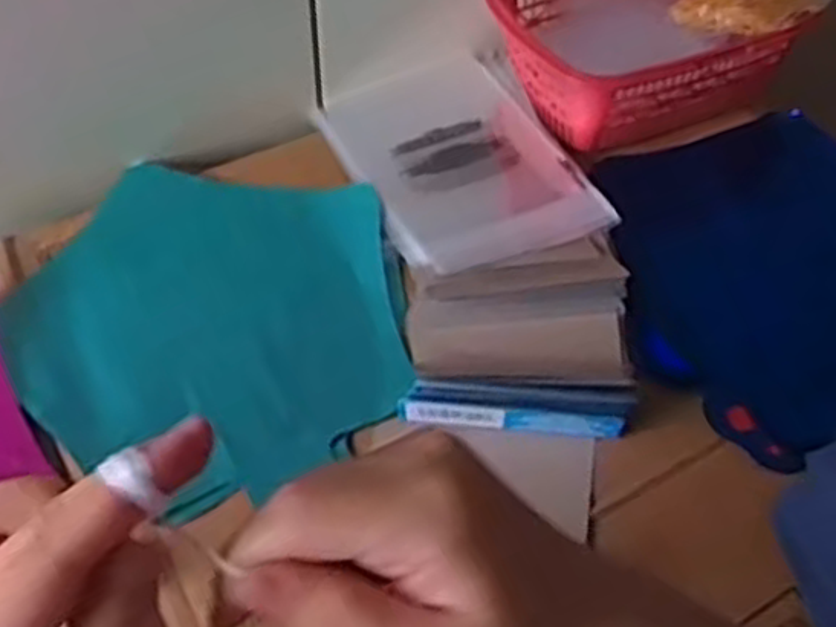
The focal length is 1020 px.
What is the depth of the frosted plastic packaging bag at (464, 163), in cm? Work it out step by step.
Endpoints: (314, 115), (617, 221)
Real size ≈ 21.4 cm
Apparent size = √((617 - 314)² + (221 - 115)²) = 321 px
Depth = focal length · real size / apparent size = 1020 · 21.4 / 321 = 68.0 cm
